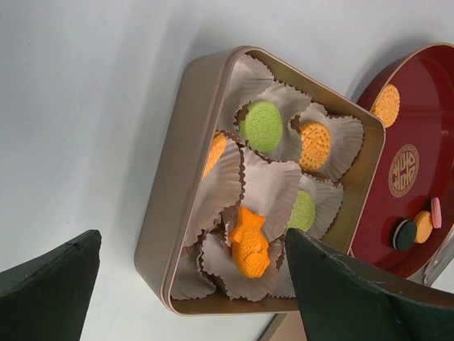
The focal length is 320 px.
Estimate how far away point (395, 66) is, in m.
0.33
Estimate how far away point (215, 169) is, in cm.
26.0
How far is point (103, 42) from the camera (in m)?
0.20
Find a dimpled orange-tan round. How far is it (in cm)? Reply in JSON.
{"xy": [315, 134], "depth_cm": 30.0}
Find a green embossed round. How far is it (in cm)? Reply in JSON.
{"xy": [261, 126], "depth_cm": 26.9}
